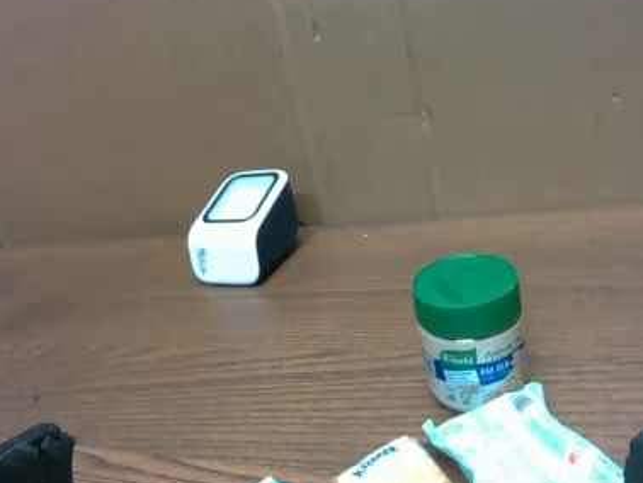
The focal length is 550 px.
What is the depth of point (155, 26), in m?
0.649
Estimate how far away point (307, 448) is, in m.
0.354
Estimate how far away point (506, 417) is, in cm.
31.3
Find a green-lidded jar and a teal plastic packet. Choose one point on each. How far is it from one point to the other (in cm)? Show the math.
Green-lidded jar: at (466, 300), depth ≈ 32.1 cm
Teal plastic packet: at (546, 482), depth ≈ 26.5 cm
Gap in the image plane ≈ 8.8 cm
Depth gap = 32.1 − 26.5 = 5.6 cm
Total distance = √(gap in the image plane² + depth gap²) = √(8.8² + 5.6²) = 10.4 cm
